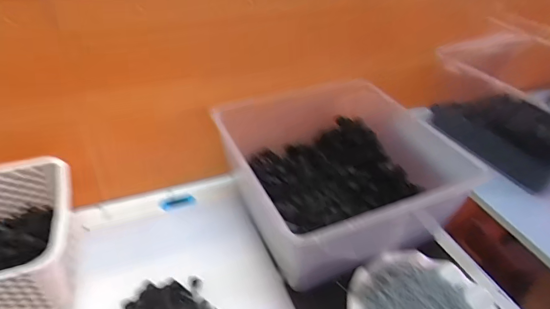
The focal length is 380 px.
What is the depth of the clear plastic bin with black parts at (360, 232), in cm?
60.6
